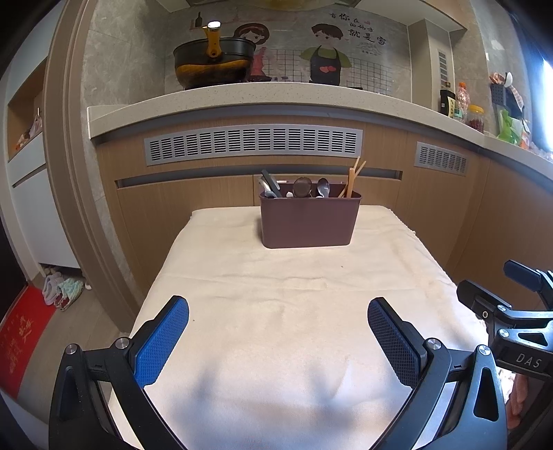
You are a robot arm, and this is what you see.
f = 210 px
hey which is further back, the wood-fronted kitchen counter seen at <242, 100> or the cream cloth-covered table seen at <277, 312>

The wood-fronted kitchen counter

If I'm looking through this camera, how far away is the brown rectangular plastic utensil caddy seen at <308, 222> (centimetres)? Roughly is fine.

38 centimetres

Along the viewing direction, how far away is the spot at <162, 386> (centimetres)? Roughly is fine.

17 centimetres

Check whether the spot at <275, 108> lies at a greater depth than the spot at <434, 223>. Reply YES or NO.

NO

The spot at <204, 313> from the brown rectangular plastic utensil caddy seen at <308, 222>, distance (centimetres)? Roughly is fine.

23 centimetres

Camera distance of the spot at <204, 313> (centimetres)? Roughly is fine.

27 centimetres

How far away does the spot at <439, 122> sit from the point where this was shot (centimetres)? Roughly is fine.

43 centimetres

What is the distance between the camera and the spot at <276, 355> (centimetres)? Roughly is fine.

22 centimetres

